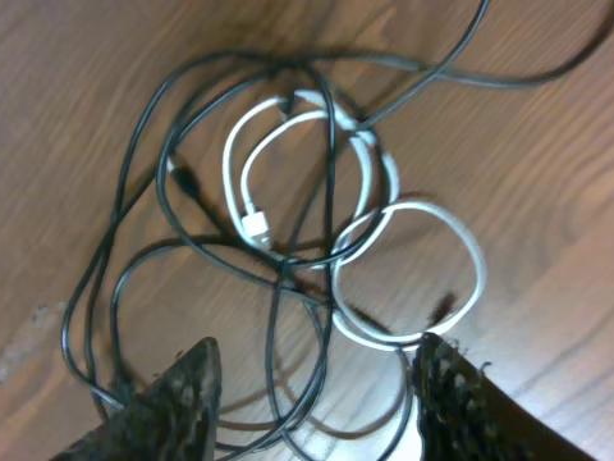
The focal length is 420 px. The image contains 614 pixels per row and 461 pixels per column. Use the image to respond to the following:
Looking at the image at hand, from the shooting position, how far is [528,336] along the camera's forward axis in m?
0.279

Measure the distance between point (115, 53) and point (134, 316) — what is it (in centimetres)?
18.8

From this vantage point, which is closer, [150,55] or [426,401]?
[426,401]

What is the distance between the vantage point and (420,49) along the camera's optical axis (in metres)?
0.281

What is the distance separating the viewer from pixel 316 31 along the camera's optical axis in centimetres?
28.5

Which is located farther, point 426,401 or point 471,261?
point 471,261

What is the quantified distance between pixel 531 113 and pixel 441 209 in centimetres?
8.8

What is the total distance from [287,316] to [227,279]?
4.9 cm

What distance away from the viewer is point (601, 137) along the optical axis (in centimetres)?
27.4

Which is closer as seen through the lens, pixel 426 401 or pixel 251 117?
pixel 426 401

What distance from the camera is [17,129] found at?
29.9 centimetres

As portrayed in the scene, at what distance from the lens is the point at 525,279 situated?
27.9 centimetres

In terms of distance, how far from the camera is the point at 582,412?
27.7cm

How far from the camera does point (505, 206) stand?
0.913 ft

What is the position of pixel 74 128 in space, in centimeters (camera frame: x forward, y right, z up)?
(29.7, -16.6, 7.3)

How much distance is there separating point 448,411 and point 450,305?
9.02 inches

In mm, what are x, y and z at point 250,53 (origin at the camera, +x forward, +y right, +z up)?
(288, -40, 123)

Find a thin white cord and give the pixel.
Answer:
(477, 261)
